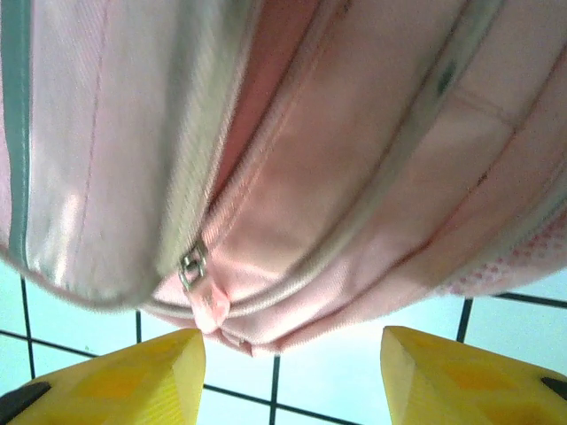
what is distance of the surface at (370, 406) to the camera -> 20.8 cm
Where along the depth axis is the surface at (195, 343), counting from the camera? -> 8.6 cm
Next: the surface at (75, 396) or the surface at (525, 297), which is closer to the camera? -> The surface at (75, 396)
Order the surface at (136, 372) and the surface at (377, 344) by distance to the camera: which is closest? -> The surface at (136, 372)
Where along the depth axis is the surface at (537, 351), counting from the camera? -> 17.7 cm
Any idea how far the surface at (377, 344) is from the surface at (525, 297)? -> 7.9 cm
